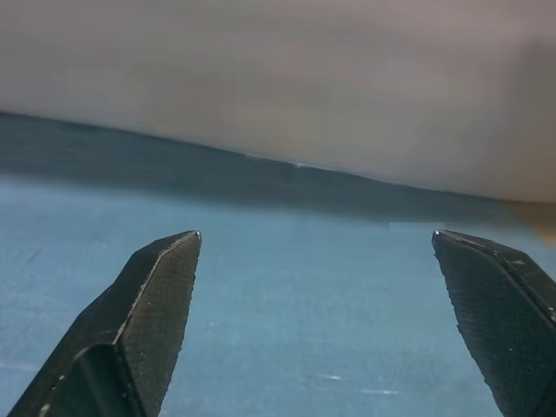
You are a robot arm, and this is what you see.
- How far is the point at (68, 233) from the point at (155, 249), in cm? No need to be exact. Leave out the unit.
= 30
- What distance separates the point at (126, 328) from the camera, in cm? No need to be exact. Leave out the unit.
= 6
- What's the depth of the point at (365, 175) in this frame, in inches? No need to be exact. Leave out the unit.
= 21
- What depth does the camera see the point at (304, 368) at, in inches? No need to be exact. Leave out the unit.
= 9
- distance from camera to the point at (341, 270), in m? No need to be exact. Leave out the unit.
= 0.34
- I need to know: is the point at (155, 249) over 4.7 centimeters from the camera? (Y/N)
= Y
